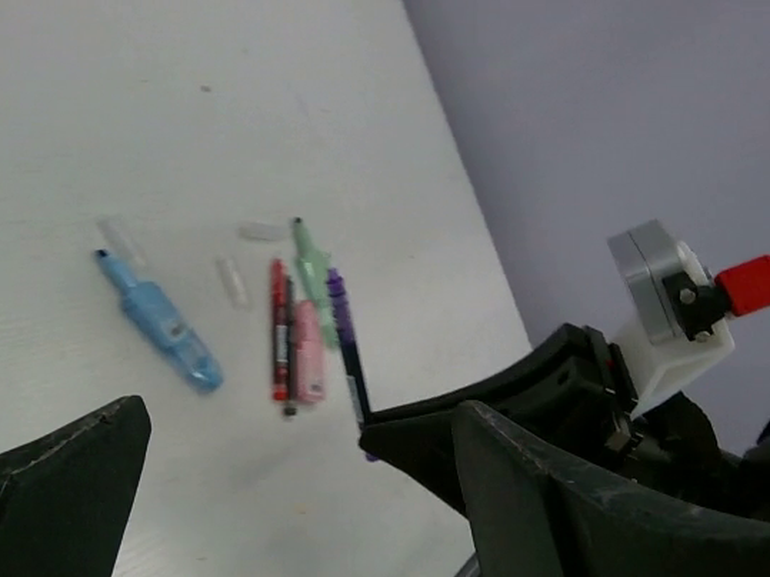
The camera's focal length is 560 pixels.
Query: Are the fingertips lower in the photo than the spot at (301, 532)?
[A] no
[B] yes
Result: A
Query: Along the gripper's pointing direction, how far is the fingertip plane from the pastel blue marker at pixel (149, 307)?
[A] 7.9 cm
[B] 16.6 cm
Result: B
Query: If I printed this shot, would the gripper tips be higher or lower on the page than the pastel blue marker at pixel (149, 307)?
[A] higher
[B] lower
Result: B
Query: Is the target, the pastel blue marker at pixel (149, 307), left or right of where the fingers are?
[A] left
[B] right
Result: A
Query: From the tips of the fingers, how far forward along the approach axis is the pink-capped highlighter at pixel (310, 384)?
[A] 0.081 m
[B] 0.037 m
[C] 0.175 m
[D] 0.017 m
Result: C
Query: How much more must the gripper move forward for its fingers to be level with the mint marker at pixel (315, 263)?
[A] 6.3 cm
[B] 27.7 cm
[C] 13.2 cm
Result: B
